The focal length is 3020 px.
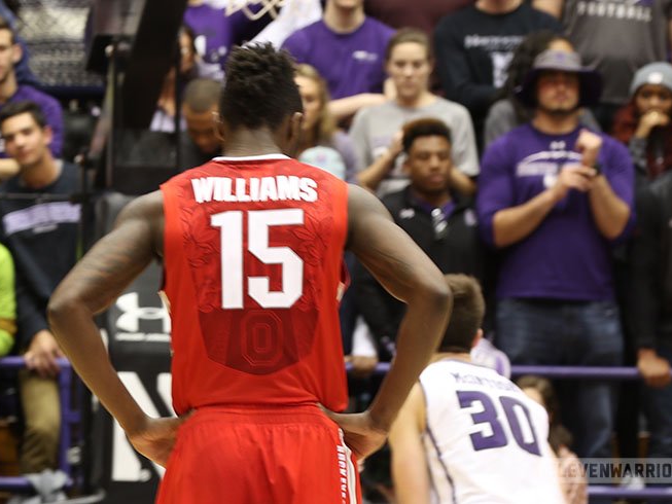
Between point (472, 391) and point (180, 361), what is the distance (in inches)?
122

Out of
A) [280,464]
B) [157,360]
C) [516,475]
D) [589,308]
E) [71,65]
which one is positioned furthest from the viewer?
[71,65]

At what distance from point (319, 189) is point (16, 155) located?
34.2 feet

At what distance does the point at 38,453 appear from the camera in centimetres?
1795

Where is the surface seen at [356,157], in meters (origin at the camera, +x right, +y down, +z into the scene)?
(0.13, -0.60, 19.21)

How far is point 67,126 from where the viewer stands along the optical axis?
73.5 feet

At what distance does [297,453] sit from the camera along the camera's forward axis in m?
8.71

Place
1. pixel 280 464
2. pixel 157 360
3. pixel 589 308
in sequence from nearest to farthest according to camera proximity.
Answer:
pixel 280 464, pixel 157 360, pixel 589 308

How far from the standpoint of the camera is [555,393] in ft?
59.4

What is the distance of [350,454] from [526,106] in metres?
10.3

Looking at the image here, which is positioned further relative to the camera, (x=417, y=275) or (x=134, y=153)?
(x=134, y=153)

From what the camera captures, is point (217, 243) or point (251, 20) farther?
point (251, 20)

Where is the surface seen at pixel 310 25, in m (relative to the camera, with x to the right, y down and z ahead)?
(-0.18, -1.58, 21.03)

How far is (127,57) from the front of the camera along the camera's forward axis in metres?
15.5

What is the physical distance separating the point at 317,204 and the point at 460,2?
13419 millimetres

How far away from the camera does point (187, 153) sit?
60.1 ft

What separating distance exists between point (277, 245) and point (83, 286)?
1.88ft

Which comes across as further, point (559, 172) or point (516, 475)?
point (559, 172)

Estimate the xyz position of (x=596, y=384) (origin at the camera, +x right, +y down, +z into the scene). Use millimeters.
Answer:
(1541, 783, 17893)

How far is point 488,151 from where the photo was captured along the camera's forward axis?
1865 cm

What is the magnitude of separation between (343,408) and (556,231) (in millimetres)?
9315

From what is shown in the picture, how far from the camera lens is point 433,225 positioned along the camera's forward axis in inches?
715

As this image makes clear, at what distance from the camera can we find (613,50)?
21179 millimetres
